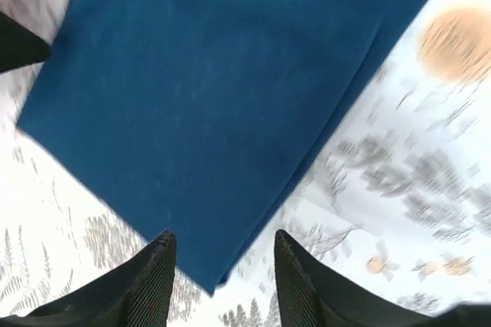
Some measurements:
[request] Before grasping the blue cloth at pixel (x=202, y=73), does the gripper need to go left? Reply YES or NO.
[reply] YES
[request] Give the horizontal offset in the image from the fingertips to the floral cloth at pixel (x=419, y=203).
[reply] right: 10.8 centimeters
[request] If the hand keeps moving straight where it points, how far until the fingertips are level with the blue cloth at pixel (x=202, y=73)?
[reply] 14.1 centimeters
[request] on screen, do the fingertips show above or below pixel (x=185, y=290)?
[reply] above
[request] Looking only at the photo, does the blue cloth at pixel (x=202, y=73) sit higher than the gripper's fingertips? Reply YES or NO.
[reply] YES
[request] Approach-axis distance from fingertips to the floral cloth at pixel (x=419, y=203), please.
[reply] 5.1 centimeters
